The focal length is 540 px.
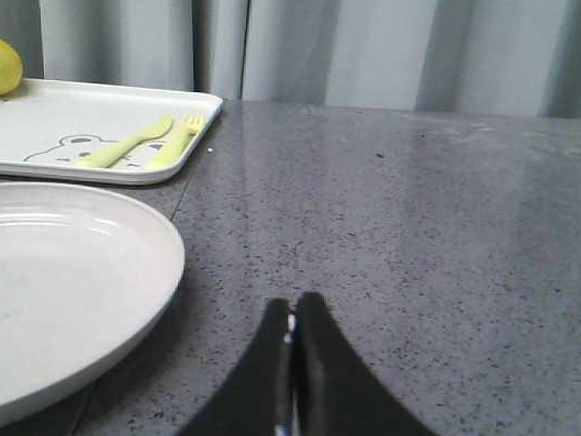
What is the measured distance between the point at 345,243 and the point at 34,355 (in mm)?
192

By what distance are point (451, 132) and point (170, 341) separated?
1.517 ft

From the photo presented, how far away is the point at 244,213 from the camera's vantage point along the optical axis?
38.6 centimetres

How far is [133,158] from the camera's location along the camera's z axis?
458mm

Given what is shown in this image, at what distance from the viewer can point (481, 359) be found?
0.864ft

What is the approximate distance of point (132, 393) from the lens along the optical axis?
228 mm

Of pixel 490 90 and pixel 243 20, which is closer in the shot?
pixel 243 20

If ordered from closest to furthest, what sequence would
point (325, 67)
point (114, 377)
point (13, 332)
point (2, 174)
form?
point (114, 377)
point (13, 332)
point (2, 174)
point (325, 67)

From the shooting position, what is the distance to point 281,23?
0.66 m

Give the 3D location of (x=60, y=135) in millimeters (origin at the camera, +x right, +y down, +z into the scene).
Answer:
(-212, -76, 500)

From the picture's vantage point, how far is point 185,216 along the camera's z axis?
377 mm

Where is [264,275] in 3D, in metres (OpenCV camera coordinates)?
(-0.015, 0.033, 0.316)

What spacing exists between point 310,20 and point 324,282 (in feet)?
1.54

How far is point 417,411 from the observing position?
231 mm

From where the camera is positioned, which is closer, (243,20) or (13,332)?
(13,332)

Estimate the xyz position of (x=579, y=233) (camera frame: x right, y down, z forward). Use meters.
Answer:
(0.211, 0.011, 0.399)

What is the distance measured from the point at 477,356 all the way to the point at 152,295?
0.16 metres

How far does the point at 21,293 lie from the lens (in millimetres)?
283

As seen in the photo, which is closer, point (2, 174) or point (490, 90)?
point (2, 174)

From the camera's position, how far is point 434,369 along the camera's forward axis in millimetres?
255

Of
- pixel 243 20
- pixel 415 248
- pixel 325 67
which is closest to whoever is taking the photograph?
pixel 415 248

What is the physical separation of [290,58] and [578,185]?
0.37 m

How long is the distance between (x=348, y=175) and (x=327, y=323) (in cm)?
37.9
